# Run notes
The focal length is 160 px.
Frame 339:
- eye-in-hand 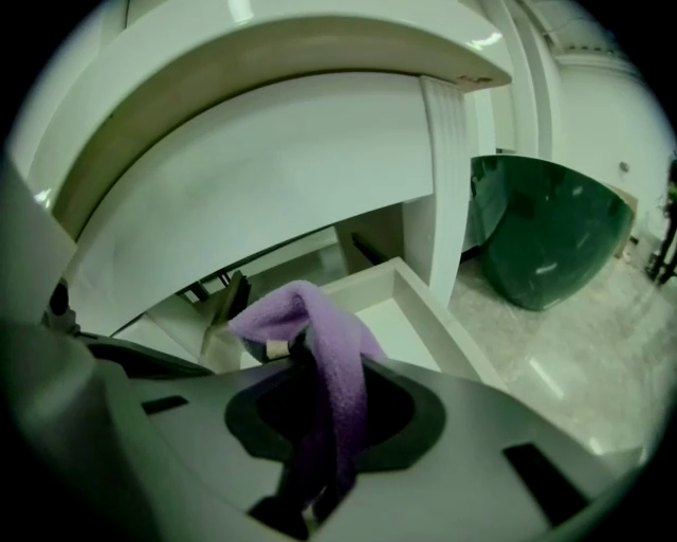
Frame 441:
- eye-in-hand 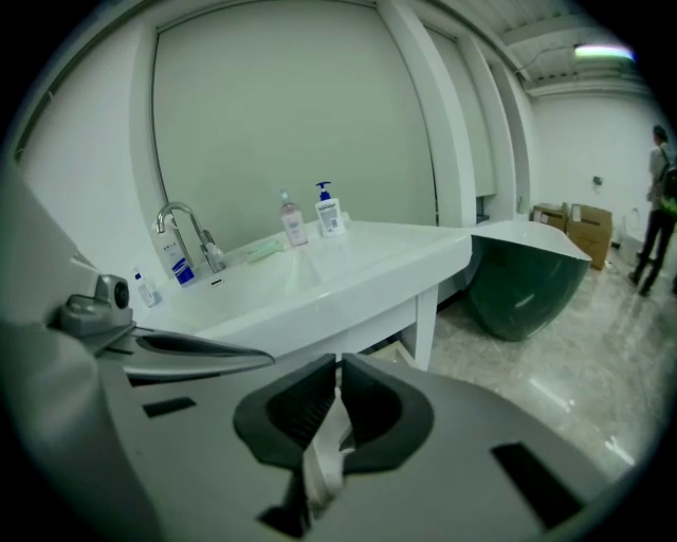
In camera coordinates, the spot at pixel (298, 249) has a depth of 49.5cm.
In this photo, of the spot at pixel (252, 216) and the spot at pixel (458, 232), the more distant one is the spot at pixel (252, 216).
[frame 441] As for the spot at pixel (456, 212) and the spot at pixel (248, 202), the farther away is the spot at pixel (456, 212).
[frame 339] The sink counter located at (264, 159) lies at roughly 7.0cm from the camera.
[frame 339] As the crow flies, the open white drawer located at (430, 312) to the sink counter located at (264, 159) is 16.4cm.
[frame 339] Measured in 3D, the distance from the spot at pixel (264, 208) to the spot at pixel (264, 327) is 7.9cm.
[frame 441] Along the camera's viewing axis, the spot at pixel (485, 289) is 64.8cm out.
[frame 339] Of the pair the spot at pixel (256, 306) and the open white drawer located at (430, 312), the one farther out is the open white drawer located at (430, 312).
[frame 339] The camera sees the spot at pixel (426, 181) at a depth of 10.4cm.
